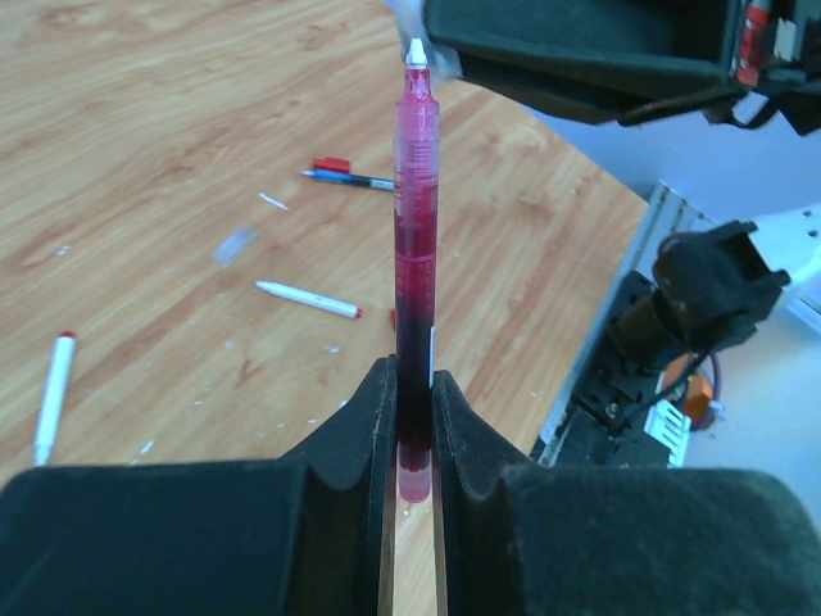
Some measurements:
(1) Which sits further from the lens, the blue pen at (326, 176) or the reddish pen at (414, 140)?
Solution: the blue pen
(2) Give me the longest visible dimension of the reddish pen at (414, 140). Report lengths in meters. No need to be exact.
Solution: roughly 0.11 meters
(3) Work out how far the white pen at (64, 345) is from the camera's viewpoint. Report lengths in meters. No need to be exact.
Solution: roughly 0.30 meters
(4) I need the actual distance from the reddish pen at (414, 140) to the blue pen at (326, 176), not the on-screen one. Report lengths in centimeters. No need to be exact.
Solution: roughly 37 centimeters
